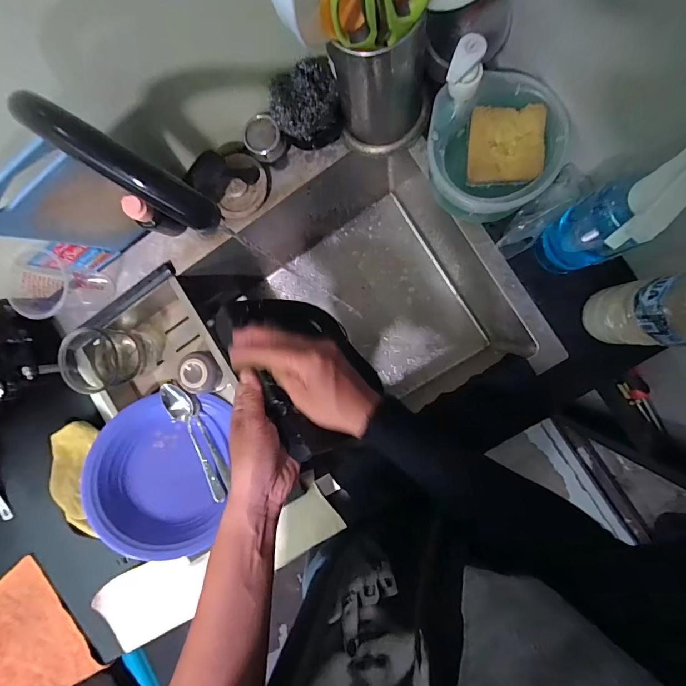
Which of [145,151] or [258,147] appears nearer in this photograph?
[145,151]

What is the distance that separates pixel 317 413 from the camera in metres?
0.383

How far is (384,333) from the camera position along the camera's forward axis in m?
0.703

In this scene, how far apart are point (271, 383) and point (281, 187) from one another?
0.917 ft

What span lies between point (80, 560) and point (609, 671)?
68.9 cm

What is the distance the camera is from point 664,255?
1.279 feet

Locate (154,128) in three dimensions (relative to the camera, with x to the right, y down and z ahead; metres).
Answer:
(-0.208, -0.236, 0.420)

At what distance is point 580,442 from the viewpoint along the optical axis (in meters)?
1.344

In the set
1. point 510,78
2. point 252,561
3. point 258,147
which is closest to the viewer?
point 252,561

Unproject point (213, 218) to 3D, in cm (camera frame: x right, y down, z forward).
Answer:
(-8.0, -7.7, 23.4)

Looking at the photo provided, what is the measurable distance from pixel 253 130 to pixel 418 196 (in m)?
0.268

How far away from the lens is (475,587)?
0.279m

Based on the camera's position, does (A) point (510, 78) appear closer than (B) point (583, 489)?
Yes

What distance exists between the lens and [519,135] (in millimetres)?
410

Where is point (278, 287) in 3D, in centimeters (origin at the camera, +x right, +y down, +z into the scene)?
(-12.4, -10.6, 72.8)

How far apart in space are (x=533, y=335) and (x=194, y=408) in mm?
484

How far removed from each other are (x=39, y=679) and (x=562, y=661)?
803 mm

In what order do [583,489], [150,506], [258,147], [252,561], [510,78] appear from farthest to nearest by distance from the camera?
[583,489] → [150,506] → [258,147] → [510,78] → [252,561]

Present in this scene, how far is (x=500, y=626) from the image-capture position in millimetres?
236

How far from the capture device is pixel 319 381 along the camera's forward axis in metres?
0.367

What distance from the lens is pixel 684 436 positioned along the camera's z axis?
0.562 metres

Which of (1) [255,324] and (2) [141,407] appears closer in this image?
(1) [255,324]

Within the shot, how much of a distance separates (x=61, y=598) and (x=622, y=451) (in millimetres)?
1005
